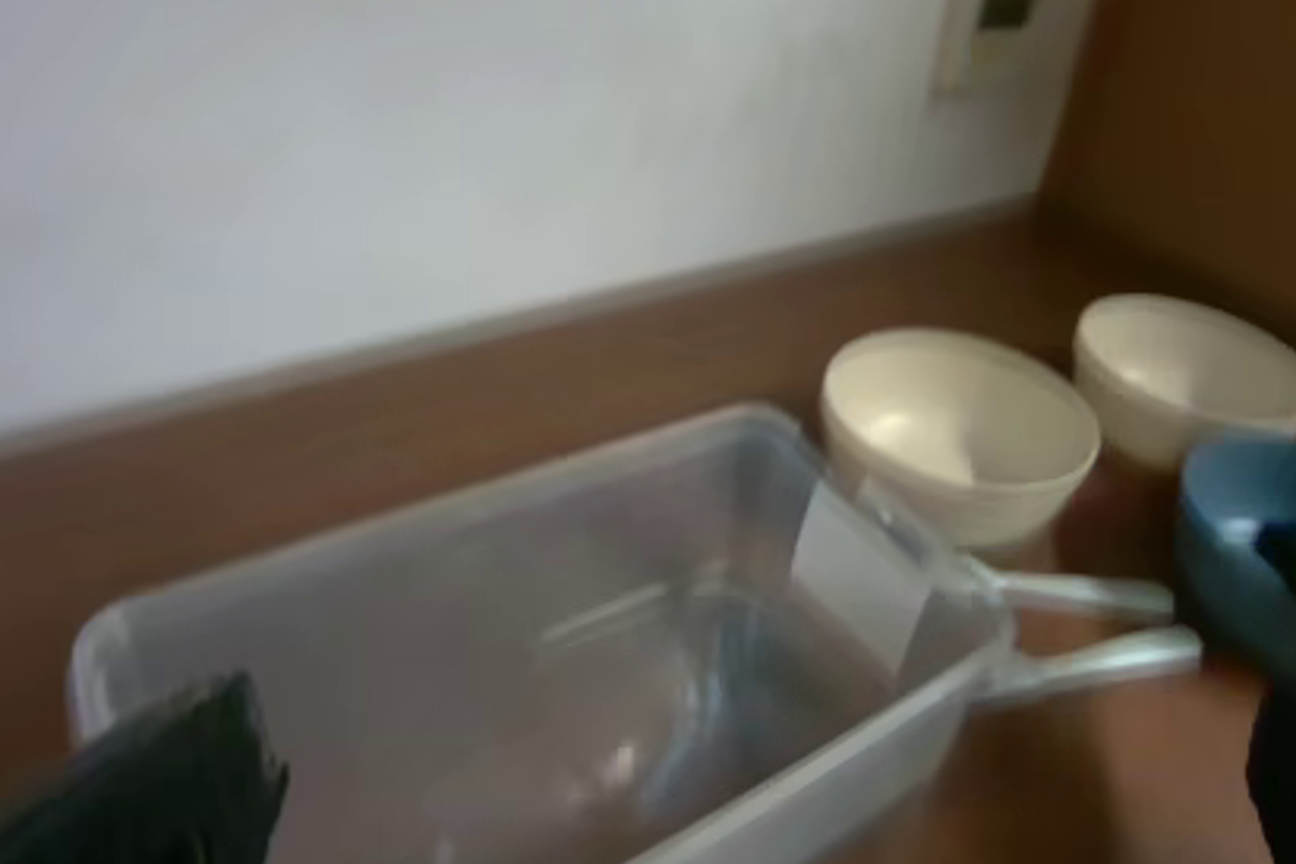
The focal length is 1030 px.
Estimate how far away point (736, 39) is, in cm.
79.2
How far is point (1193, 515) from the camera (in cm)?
57.3
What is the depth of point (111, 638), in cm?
35.6
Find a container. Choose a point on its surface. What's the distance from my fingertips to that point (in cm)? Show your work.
Where the fingertips would meet: at (762, 720), depth ≈ 9.5 cm
Container: at (963, 430), depth ≈ 70.3 cm
Forward = object depth − fingertip depth = 70.3 − 9.5 = 60.8 cm
Right of the fingertips ≈ 13.2 cm
Down from the fingertips ≈ 1.6 cm
Distance = √(forward² + right² + down²) = √(60.8² + 13.2² + 1.6²) = 62.2 cm
